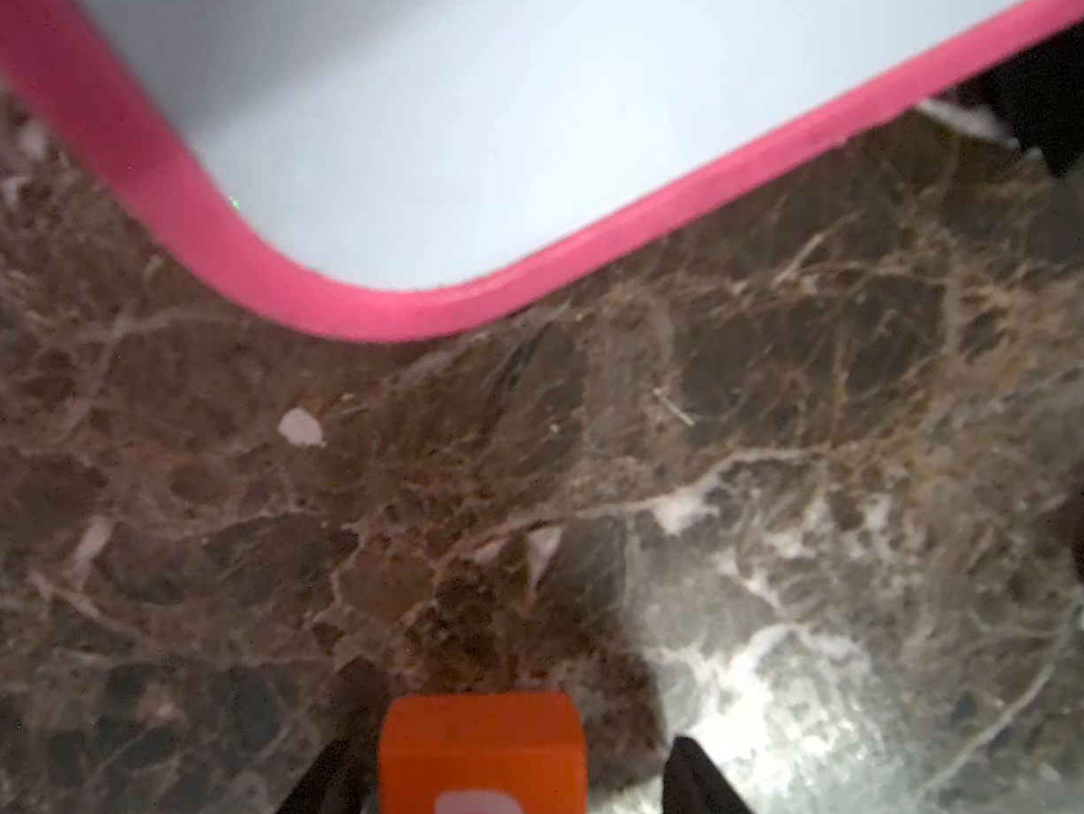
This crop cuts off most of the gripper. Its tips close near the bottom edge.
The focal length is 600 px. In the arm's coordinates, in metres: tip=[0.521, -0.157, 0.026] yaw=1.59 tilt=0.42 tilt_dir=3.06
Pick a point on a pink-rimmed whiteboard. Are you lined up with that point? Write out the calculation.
Pink-rimmed whiteboard: at (396, 146)
Where the gripper would land: (508, 771)
Error right in the picture ≈ -0.010 m
Error up in the picture ≈ 0.075 m
Picture right, in the arm's axes = (cos(yaw), sin(yaw)) = (cos(1.59), sin(1.59)) = (-0.019, 1.000)
Picture up, in the arm's axes = (-sin(yaw), cos(yaw)) = (-1.000, -0.019)
Move = error right × picture right + error up × picture up = -0.010 × (-0.019, 1.000) + 0.075 × (-1.000, -0.019) = (-0.075, -0.011) m
New position = tip + move = (0.521, -0.157) + (-0.075, -0.011) = (0.446, -0.168) m
Length of the move = √((-0.075)² + (-0.011)²) = 0.076 m
Lined up (within 0.02 m)? 0.076 ≥ 0.02, so no
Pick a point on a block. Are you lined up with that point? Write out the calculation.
Block: at (484, 761)
Where the gripper would land: (508, 771)
Error right in the picture ≈ -0.004 m
Error up in the picture ≈ 0.009 m
Picture right, in the arm's axes = (cos(yaw), sin(yaw)) = (cos(1.59), sin(1.59)) = (-0.019, 1.000)
Picture up, in the arm's axes = (-sin(yaw), cos(yaw)) = (-1.000, -0.019)
Move = error right × picture right + error up × picture up = -0.004 × (-0.019, 1.000) + 0.009 × (-1.000, -0.019) = (-0.009, -0.004) m
New position = tip + move = (0.521, -0.157) + (-0.009, -0.004) = (0.512, -0.161) m
Length of the move = √((-0.009)² + (-0.004)²) = 0.010 m
Lined up (within 0.02 m)? 0.010 < 0.02, so yes
